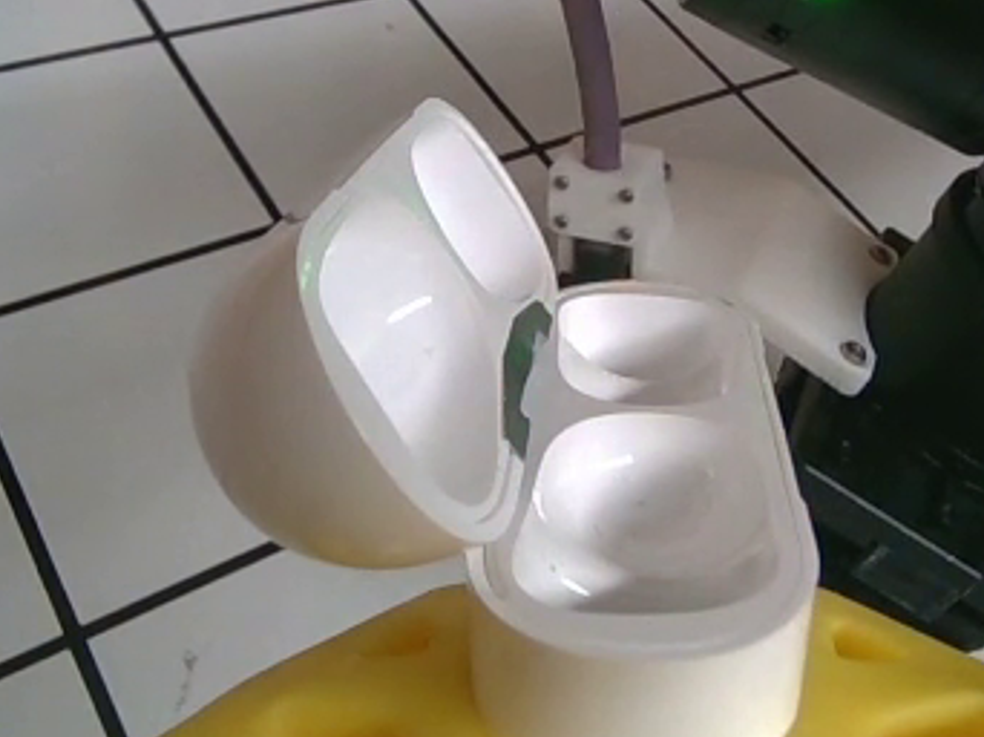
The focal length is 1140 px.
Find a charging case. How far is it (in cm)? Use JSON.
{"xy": [407, 401], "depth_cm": 6.8}
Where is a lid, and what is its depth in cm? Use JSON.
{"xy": [427, 280], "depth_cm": 8.0}
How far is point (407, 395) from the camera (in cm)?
6.8
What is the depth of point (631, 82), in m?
0.456
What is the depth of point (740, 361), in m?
0.101
